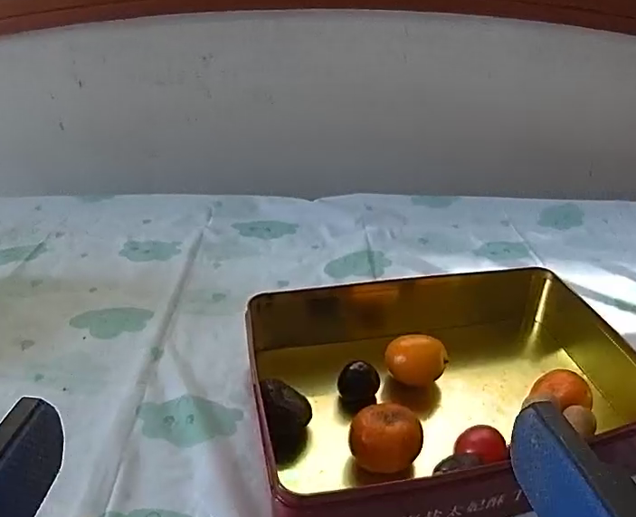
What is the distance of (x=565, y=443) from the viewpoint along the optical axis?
0.309 feet

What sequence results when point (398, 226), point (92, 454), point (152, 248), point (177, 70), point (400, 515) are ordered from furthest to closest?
point (177, 70), point (398, 226), point (152, 248), point (92, 454), point (400, 515)

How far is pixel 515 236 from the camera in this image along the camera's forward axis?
22.58 inches

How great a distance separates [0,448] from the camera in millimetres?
85

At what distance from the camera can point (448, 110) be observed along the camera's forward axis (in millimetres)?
731

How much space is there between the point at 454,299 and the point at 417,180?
0.395 meters

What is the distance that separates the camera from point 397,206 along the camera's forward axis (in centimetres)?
62.9

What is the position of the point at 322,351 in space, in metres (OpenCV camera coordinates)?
(0.004, 0.067, 0.397)

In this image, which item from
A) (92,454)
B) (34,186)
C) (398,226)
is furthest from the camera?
(34,186)

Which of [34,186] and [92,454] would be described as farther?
[34,186]

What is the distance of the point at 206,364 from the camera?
38.2cm

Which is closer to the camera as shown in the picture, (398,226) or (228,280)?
(228,280)

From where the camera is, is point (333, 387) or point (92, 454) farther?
point (333, 387)

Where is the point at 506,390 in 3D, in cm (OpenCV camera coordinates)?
(12.9, 9.0, 35.9)

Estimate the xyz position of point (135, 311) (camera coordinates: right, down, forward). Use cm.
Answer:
(-14.9, 4.4, 43.8)

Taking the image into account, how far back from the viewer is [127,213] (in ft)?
2.015

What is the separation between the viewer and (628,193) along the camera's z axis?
30.43 inches

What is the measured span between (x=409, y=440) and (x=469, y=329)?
0.518 ft

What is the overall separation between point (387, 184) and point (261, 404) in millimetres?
549

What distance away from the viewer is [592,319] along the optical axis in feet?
1.159

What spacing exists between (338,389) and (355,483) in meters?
0.071

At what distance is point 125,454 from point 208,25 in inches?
22.79

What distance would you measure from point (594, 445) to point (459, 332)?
174 mm
